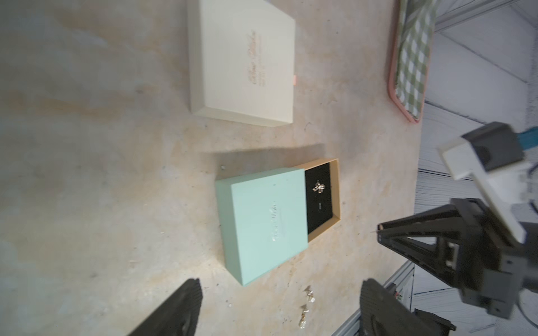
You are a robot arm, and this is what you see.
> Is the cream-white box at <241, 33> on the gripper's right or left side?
left
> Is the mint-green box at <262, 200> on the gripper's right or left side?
left
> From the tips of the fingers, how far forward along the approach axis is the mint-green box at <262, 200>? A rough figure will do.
around 87 mm
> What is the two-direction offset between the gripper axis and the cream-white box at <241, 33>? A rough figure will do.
left 27 mm; up 117 mm
